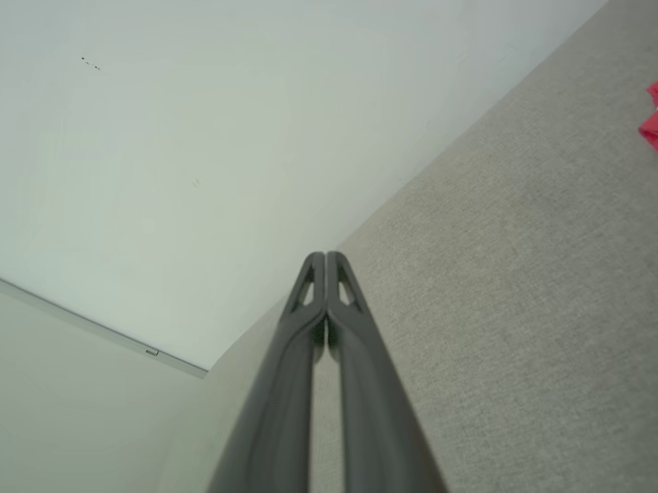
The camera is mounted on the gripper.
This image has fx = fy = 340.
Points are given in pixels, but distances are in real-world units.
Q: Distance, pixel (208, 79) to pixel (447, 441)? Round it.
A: about 61 centimeters
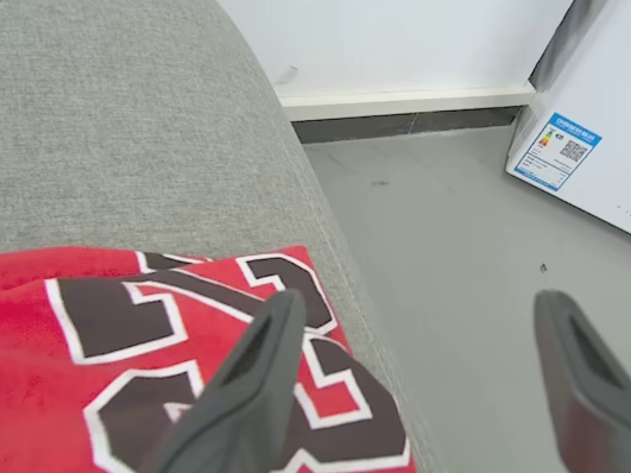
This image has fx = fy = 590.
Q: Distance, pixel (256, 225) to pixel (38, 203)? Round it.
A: about 7 centimeters
